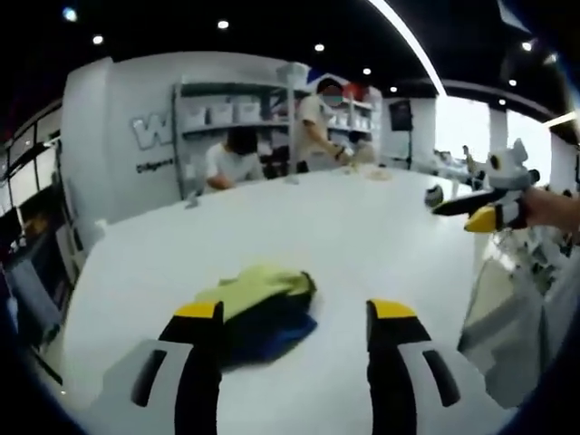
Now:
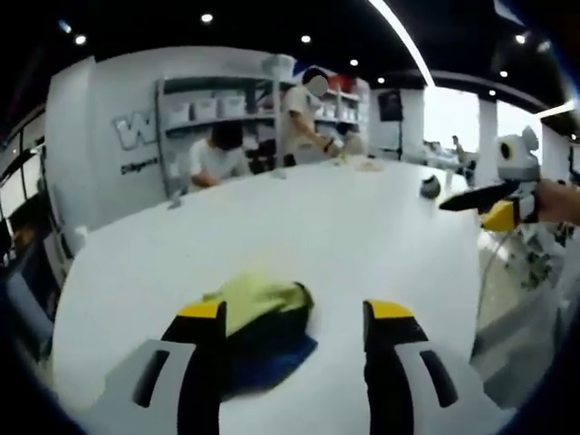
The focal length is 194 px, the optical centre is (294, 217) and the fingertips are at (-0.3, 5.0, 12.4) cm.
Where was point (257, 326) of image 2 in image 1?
[264, 307]
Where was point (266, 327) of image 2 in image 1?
[273, 307]
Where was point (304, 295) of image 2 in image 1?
[309, 283]
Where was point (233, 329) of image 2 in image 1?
[239, 309]
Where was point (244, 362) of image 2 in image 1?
[250, 336]
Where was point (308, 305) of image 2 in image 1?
[312, 290]
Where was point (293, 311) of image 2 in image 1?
[297, 295]
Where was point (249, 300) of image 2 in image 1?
[260, 283]
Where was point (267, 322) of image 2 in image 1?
[274, 303]
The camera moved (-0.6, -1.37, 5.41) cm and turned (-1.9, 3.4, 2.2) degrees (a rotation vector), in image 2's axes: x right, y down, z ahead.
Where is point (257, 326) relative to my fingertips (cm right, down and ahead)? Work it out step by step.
Same point in image 1: (264, 307)
Lens distortion: too large to triangulate
Depth by eye ~ 22.1 cm
Right of the camera ~ -4.7 cm
Down from the camera ~ 14.2 cm
From the fingertips = (right, down, depth) - fingertips = (-4.7, 14.2, 22.1) - (-0.3, 5.0, 12.4) = (-4.4, 9.2, 9.7) cm
Would the fingertips close on that exact spot? no
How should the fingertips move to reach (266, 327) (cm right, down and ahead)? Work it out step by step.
Same point in image 1: (273, 307)
Lens distortion: too large to triangulate
Depth by eye ~ 22.3 cm
Right of the camera ~ -3.6 cm
Down from the camera ~ 14.4 cm
From the fingertips = (right, down, depth) - fingertips = (-3.6, 14.4, 22.3) - (-0.3, 5.0, 12.4) = (-3.3, 9.4, 9.9) cm
Would the fingertips close on that exact spot? no
